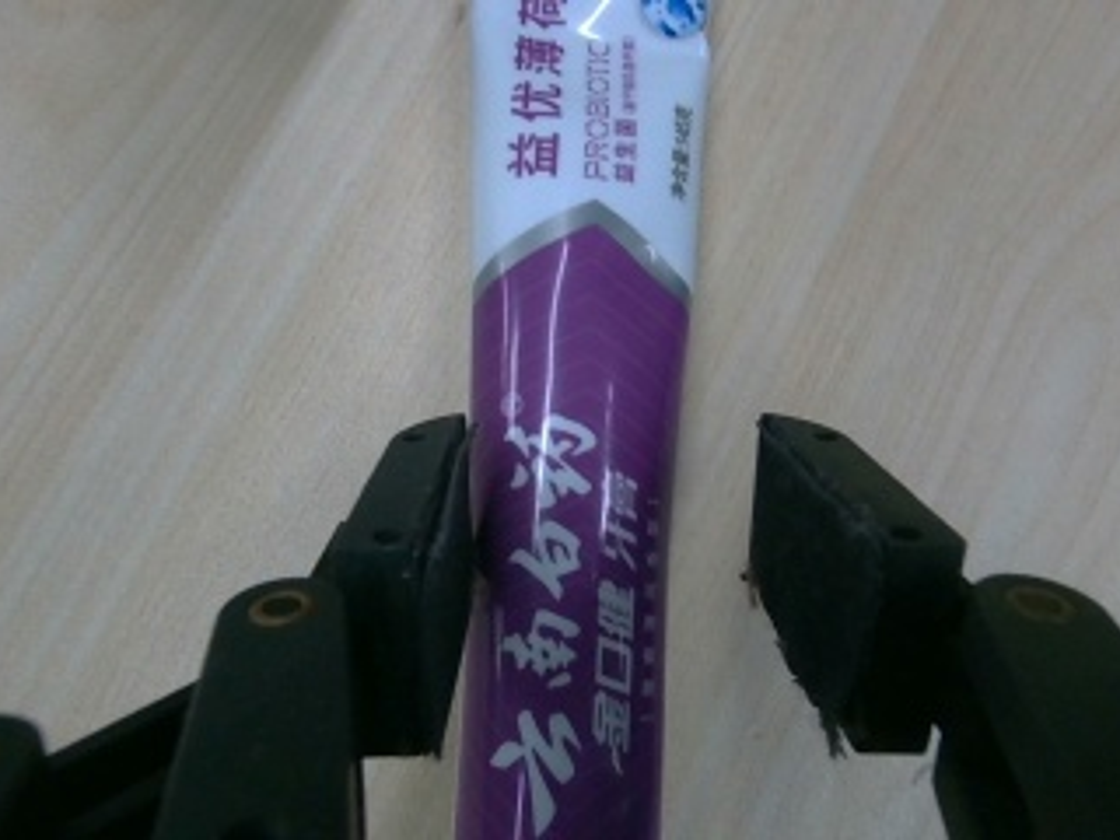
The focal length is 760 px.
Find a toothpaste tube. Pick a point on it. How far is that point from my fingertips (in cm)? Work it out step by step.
Where the fingertips would meet: pixel (621, 470), depth ≈ 11.4 cm
Toothpaste tube: pixel (589, 64), depth ≈ 12.3 cm
Forward = object depth − fingertip depth = 12.3 − 11.4 = 0.9 cm
Right of the fingertips ≈ -0.4 cm
Down from the fingertips ≈ -6.5 cm
Total distance = √(forward² + right² + down²) = √(0.9² + (-0.4)² + (-6.5)²) = 6.6 cm
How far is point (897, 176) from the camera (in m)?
0.138
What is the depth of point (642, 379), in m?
0.104
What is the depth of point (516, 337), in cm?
9.7
